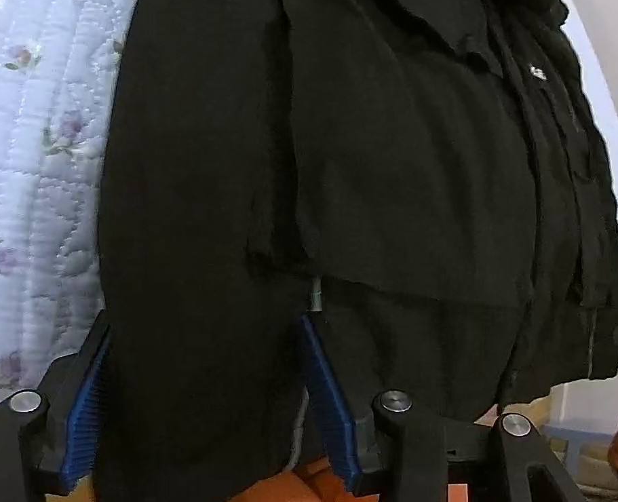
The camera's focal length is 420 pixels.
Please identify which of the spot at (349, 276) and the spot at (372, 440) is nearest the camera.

The spot at (372, 440).

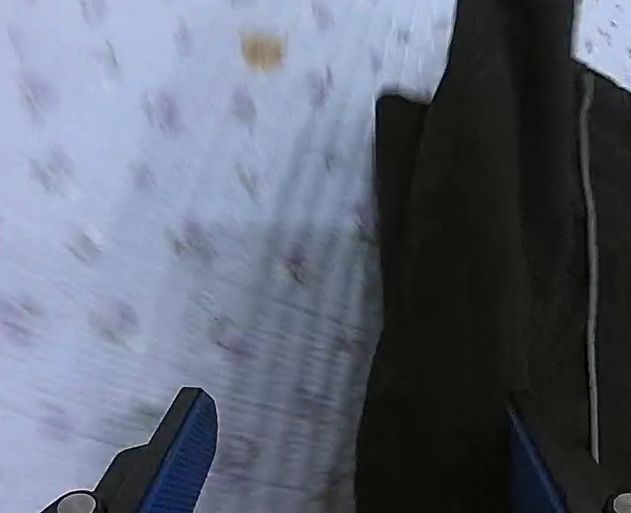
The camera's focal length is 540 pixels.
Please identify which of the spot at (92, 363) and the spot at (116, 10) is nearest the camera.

The spot at (92, 363).

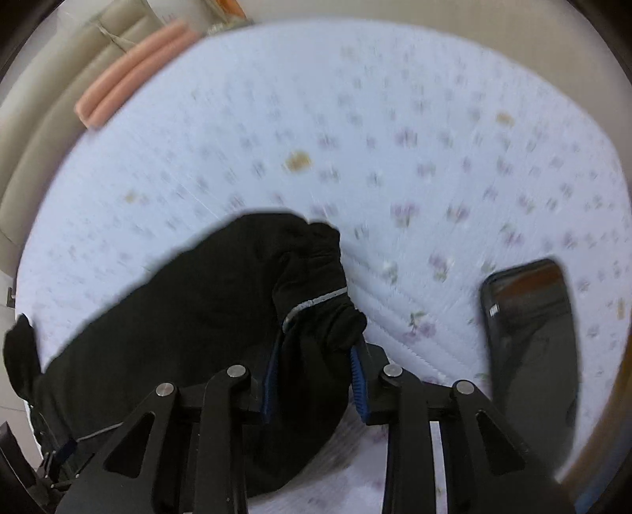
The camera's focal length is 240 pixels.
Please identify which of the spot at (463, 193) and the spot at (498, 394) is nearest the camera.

The spot at (498, 394).

